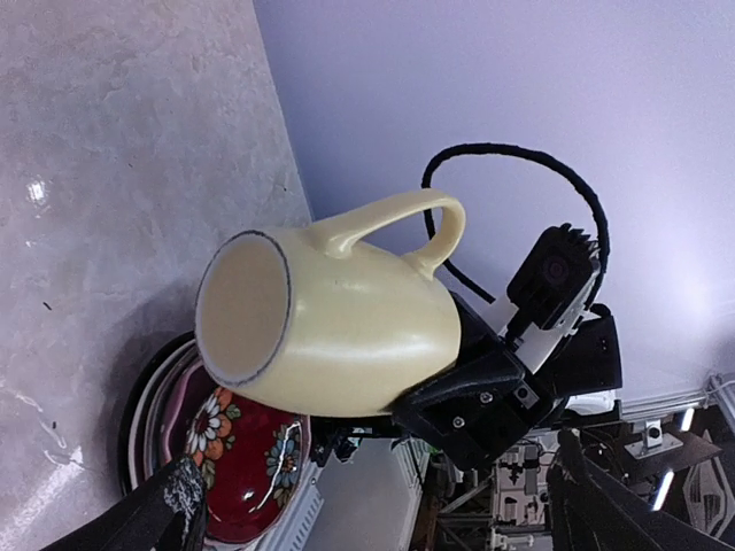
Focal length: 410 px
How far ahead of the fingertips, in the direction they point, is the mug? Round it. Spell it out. five centimetres
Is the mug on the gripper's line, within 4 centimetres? yep
